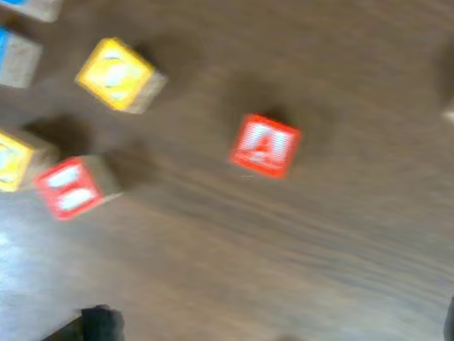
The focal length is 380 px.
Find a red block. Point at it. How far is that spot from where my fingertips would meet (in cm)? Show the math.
Where the fingertips would meet: at (268, 324), depth ≈ 9.5 cm
Red block: at (267, 140), depth ≈ 22.0 cm
Ahead = object depth - fingertip depth = 22.0 - 9.5 = 12.5 cm
Right of the fingertips ≈ -0.2 cm
Down from the fingertips ≈ -6.4 cm
Straight-line distance = √(ahead² + right² + down²) = √(12.5² + (-0.2)² + (-6.4)²) = 14.0 cm
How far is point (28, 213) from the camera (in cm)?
25.7
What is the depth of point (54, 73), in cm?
24.5
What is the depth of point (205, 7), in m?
0.239
